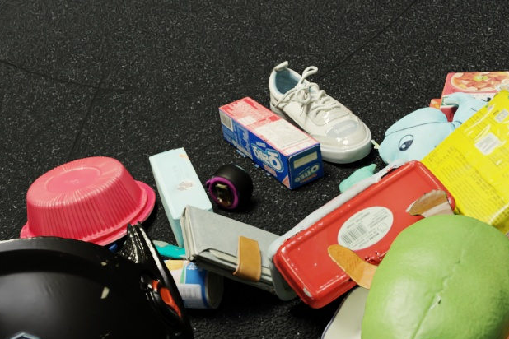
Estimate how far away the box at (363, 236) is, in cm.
80.8
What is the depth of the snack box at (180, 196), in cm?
96.7
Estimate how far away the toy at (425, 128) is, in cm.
99.3
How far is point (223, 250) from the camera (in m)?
0.83
